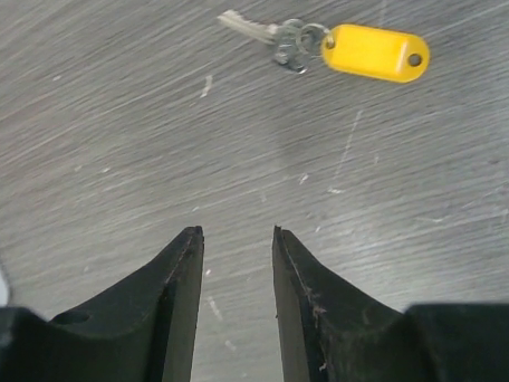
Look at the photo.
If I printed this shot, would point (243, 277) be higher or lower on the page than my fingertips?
lower
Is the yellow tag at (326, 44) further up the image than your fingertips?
yes
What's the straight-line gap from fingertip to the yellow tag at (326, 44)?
113 mm
